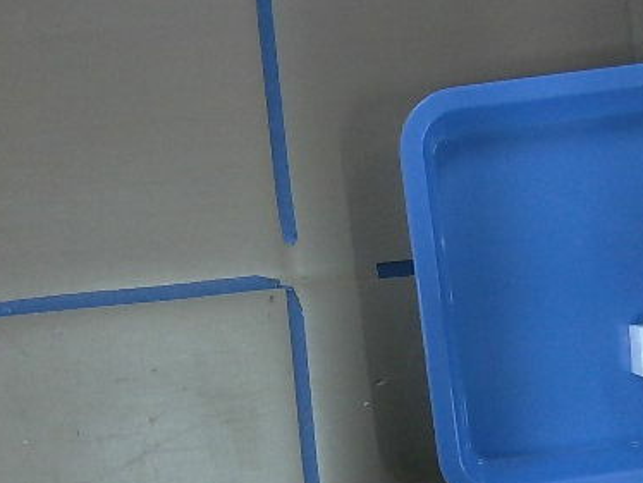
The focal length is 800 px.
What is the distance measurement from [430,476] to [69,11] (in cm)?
38.8

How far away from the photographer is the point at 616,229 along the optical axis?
1.718 ft

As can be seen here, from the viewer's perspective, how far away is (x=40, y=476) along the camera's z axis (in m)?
0.526

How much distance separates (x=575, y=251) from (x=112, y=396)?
321mm

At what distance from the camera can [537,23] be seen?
52.9cm

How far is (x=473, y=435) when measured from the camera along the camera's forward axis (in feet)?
1.710

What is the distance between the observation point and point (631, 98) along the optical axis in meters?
0.513

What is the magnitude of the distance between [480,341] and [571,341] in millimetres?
61

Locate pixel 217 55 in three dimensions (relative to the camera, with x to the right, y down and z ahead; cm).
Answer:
(-6.8, -12.1, 53.2)

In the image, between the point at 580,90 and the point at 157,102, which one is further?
the point at 157,102

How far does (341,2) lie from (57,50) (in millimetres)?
188

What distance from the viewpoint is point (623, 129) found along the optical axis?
525 mm

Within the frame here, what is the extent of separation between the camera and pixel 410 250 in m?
0.527

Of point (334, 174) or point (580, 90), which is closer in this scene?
point (580, 90)

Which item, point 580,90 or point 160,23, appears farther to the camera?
point 160,23

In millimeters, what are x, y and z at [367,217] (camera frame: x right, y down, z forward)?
(30, -16, 528)

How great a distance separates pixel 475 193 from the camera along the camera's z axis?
0.525 m

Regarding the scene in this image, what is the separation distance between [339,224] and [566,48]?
188 mm

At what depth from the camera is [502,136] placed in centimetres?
52.6

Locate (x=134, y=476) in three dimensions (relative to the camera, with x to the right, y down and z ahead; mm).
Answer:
(-124, 157, 525)

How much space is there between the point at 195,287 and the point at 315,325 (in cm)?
8.3
